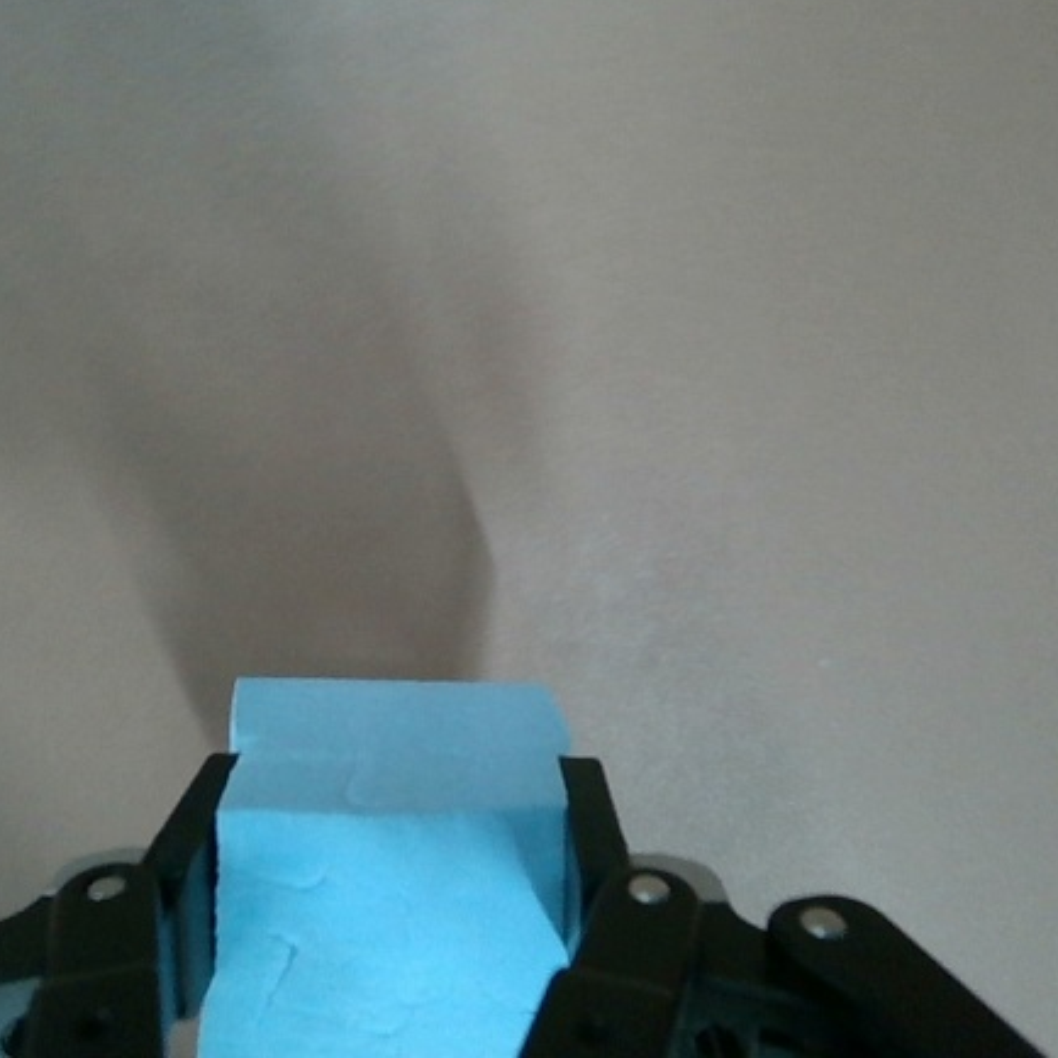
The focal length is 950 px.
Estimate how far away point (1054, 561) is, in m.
0.226
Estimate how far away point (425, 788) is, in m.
0.137
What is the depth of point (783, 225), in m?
0.207
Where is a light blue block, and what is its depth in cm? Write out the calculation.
Location: (391, 825)
Opposite edges: (220, 869), (564, 869)
Apparent span = 564 − 220 = 344 px
Real span ≈ 4.7 cm
Distance = focal length × real span ÷ apparent span = 950 × 4.7 ÷ 344 = 13.0 cm
